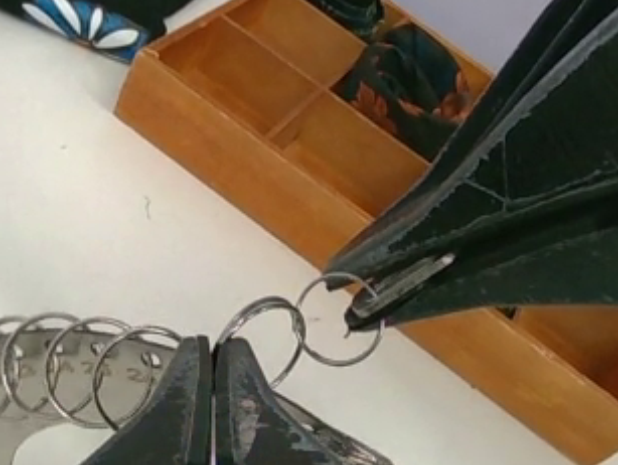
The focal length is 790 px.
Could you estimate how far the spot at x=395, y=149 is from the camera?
49.7 centimetres
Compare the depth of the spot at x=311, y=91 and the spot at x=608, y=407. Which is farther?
The spot at x=311, y=91
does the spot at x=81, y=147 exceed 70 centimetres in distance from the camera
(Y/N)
N
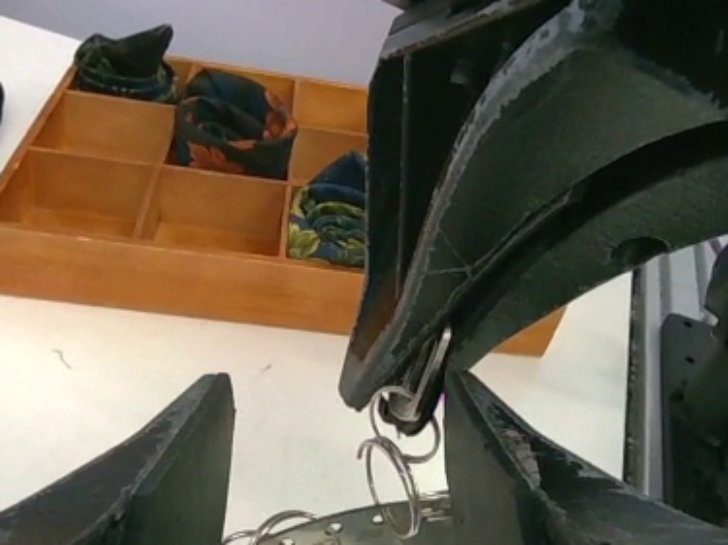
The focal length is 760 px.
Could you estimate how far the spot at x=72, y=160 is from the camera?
47.5 centimetres
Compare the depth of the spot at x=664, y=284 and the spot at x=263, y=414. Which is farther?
The spot at x=664, y=284
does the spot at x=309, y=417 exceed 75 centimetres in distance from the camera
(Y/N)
N
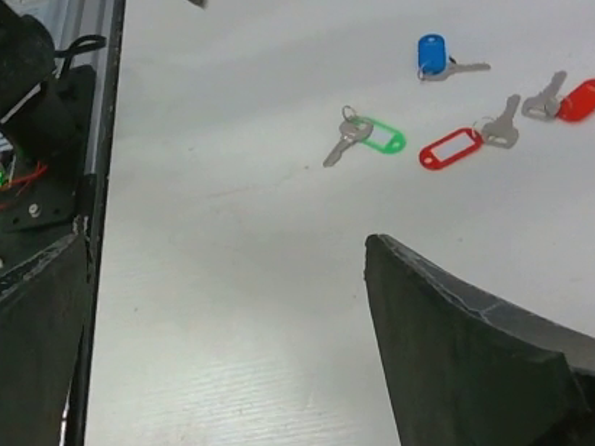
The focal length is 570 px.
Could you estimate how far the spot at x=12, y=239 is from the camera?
45.9 centimetres
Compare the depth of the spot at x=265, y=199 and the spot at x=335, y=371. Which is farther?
The spot at x=265, y=199
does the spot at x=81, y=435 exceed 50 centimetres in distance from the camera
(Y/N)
N
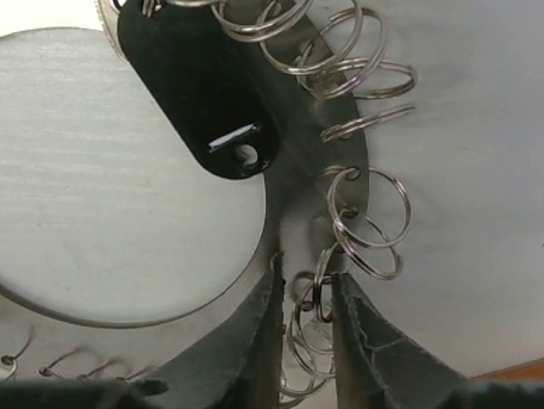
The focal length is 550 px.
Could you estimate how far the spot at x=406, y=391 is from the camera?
7.0 centimetres
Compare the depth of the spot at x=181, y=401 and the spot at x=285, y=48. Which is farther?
The spot at x=285, y=48
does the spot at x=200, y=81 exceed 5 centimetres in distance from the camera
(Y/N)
Y
